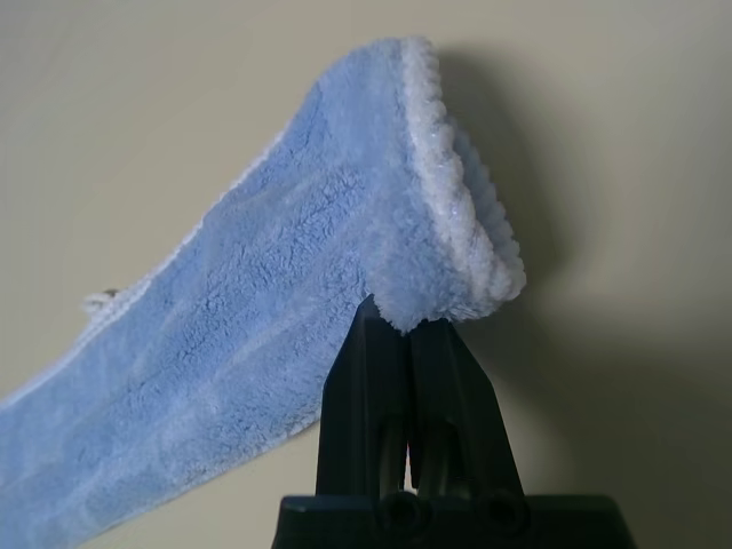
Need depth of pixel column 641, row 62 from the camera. 5.3in
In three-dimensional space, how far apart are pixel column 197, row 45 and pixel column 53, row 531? 10.3in
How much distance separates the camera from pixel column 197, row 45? 10.1in
